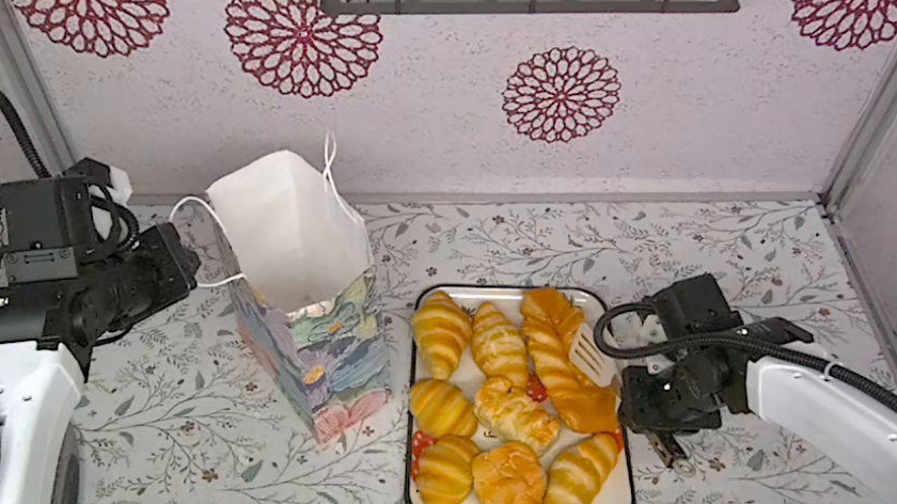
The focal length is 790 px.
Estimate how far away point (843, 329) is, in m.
1.094
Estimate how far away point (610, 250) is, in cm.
117.9
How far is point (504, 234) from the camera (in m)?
1.201
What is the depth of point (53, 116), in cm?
114.0
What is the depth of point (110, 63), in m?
1.087
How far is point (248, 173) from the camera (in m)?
0.906
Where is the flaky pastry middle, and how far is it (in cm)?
(514, 414), 95.3 cm
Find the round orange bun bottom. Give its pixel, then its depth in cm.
(509, 479), 89.2 cm
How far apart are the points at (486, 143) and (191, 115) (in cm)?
44.1
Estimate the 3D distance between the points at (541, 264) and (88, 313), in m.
0.732
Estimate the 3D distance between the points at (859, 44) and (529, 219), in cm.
50.9
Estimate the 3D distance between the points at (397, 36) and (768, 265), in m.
0.625
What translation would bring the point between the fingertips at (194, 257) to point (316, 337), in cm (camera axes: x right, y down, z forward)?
12.0, 8.2, 1.5
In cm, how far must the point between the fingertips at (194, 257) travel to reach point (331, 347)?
17.0
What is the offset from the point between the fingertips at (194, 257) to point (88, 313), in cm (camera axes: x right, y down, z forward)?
-0.7, 4.5, -23.6
